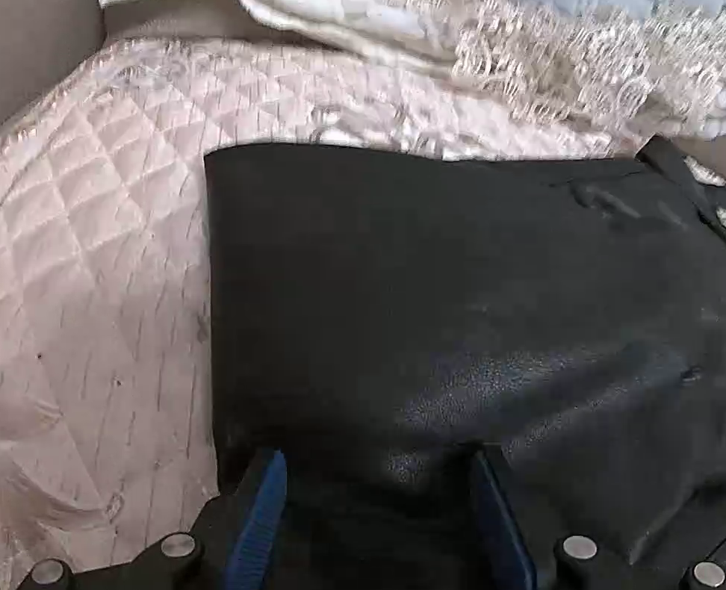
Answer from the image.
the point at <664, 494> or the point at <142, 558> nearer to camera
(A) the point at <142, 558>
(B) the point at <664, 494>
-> A
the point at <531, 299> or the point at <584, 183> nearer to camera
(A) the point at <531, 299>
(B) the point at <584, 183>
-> A
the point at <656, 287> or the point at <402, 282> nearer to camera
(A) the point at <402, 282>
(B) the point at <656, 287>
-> A
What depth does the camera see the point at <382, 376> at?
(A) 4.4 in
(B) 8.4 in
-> A
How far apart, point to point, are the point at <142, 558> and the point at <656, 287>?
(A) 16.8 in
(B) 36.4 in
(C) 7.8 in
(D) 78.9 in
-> C
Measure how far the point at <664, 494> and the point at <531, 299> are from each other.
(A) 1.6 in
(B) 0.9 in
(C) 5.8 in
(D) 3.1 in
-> D
